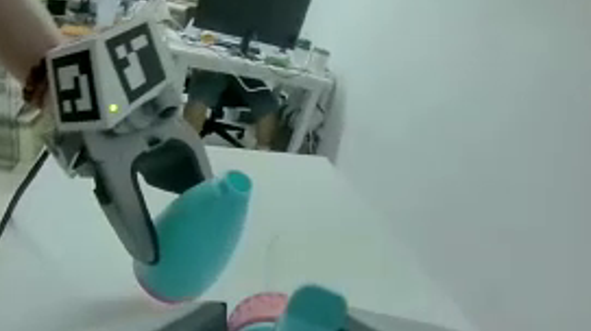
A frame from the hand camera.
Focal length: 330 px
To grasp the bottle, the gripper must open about 72 mm.
